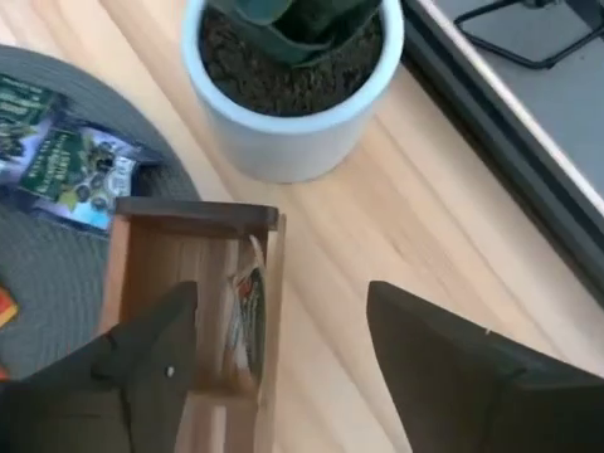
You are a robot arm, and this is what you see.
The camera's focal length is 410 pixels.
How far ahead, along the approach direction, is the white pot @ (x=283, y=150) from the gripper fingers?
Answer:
9 centimeters.
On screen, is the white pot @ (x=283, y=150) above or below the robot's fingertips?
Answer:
Above.
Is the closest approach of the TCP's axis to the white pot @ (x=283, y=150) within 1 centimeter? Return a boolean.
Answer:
False
